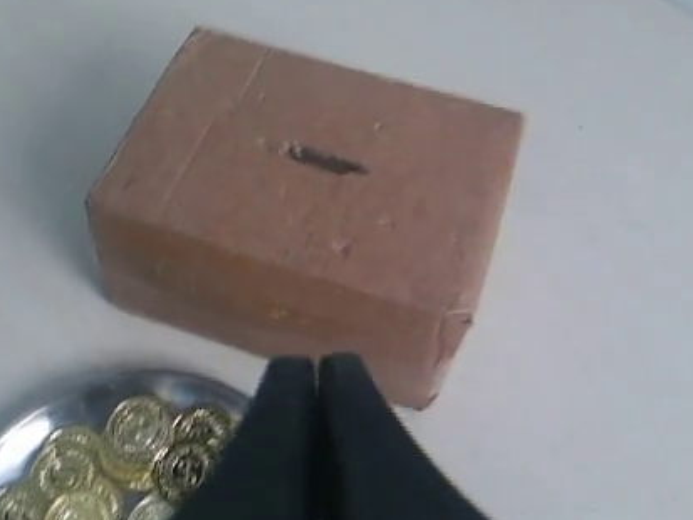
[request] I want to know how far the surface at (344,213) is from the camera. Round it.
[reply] 41 cm
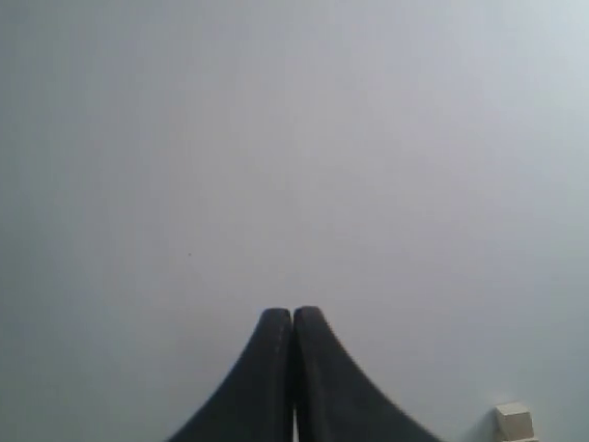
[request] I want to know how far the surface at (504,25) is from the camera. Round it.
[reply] 83 cm
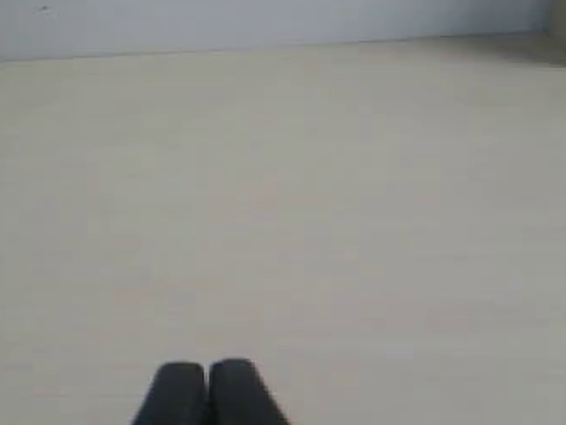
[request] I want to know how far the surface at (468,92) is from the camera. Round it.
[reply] 61 cm
